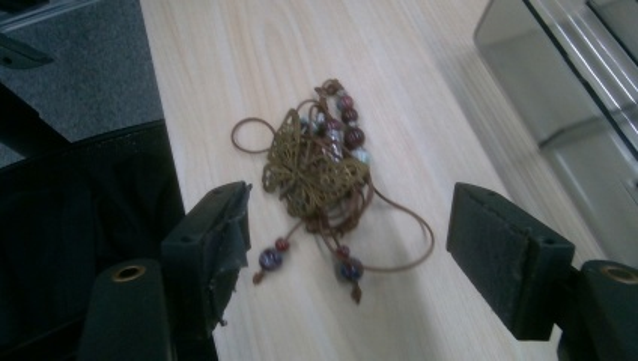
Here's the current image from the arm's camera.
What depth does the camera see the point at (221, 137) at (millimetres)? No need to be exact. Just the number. 161
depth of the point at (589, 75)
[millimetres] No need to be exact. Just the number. 155
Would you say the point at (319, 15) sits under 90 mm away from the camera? Nope
